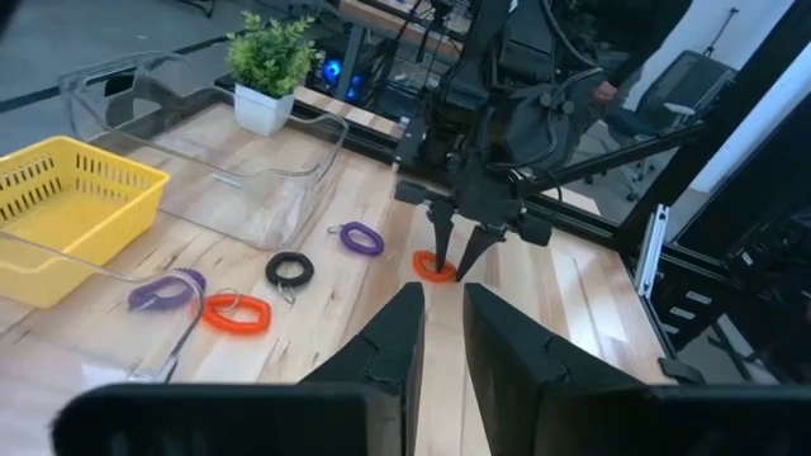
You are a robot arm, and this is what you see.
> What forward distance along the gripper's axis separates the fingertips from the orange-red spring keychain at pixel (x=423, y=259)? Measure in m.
0.388 m ahead.
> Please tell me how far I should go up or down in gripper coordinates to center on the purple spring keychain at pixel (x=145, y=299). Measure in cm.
Go 12.2 cm down.
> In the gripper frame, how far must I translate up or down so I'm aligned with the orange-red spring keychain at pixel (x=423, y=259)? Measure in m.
It's 0.157 m down.
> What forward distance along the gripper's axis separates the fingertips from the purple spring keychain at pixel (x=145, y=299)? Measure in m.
0.218 m ahead.
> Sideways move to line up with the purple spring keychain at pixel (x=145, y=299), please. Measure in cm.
It's 24.2 cm left.
